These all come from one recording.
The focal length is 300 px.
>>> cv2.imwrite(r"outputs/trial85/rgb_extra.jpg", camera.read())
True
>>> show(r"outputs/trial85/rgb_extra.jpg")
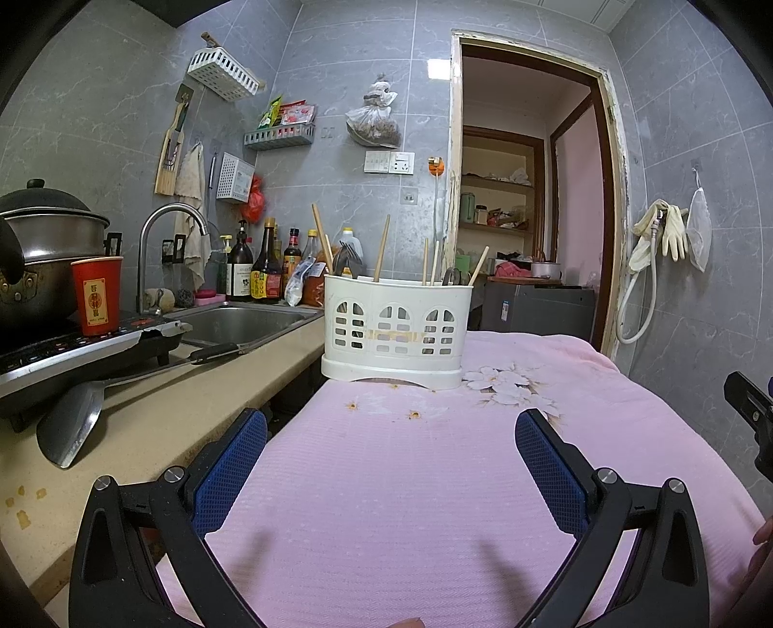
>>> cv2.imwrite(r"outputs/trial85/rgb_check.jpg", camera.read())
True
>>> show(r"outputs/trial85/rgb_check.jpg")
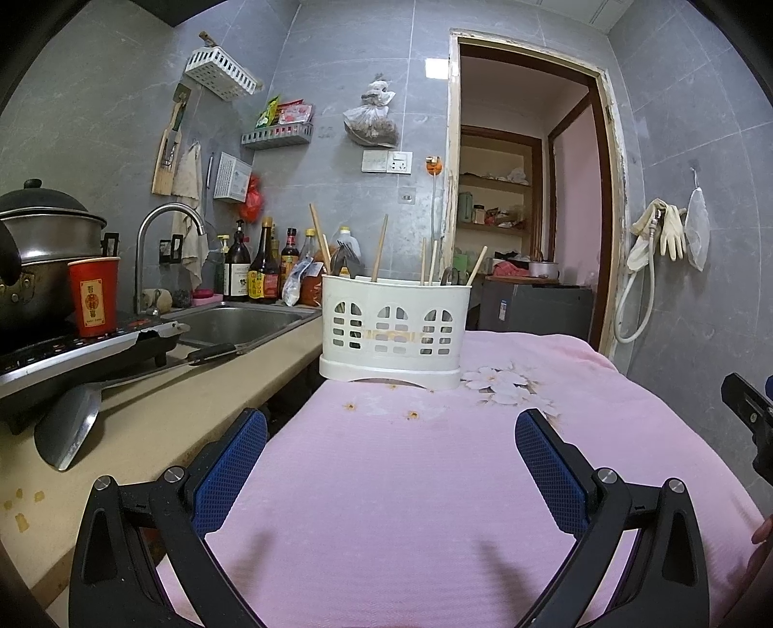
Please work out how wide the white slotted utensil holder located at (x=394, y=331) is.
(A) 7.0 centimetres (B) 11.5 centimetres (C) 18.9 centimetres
B
